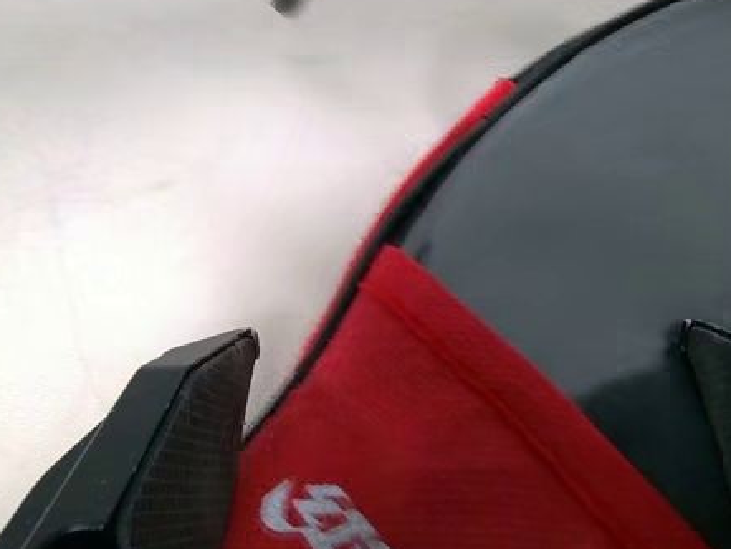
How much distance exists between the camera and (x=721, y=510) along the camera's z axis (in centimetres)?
9.0

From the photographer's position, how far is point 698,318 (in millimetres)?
101

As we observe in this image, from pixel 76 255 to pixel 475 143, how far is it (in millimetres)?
95

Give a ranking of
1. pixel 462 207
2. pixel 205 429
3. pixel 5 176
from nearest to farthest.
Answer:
pixel 205 429, pixel 462 207, pixel 5 176

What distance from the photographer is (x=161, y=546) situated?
0.066m

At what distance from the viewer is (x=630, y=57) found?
121 millimetres

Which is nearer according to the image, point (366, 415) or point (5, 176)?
point (366, 415)

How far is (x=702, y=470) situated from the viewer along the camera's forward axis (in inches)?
3.66

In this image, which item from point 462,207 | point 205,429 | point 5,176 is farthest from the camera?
point 5,176

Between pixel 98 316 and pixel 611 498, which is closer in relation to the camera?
pixel 611 498

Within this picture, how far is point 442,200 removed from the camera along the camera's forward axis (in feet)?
0.378

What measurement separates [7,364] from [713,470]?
13.4 centimetres

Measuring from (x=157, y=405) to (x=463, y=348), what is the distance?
0.045 metres

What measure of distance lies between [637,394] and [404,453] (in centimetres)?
3.8

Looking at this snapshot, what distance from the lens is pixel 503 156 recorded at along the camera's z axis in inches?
4.52

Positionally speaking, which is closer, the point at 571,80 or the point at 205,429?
the point at 205,429

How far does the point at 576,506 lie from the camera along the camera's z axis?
0.086 m

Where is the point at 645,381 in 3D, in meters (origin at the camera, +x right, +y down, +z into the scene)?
(0.044, 0.017, 0.099)

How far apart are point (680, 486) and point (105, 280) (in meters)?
0.123

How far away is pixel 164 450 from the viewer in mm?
68

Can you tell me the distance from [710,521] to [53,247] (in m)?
0.145

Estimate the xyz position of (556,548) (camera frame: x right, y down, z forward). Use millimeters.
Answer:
(26, 37, 84)

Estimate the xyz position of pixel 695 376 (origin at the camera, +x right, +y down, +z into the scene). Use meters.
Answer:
(0.050, 0.015, 0.095)
